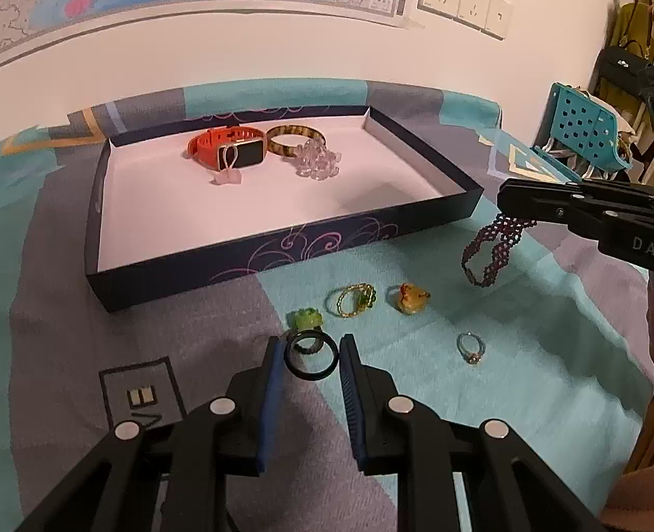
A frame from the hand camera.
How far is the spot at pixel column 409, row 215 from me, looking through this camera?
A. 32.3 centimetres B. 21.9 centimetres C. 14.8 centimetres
B.
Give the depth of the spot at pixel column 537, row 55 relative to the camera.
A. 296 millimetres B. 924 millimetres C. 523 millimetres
C.
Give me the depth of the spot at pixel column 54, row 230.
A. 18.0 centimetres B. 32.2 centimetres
A.
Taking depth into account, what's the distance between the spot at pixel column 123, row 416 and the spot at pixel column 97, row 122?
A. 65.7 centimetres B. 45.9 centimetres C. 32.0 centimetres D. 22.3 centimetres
C.
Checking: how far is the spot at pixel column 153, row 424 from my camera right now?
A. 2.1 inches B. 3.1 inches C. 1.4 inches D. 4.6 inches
D.
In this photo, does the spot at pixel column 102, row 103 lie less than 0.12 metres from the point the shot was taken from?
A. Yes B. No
B.
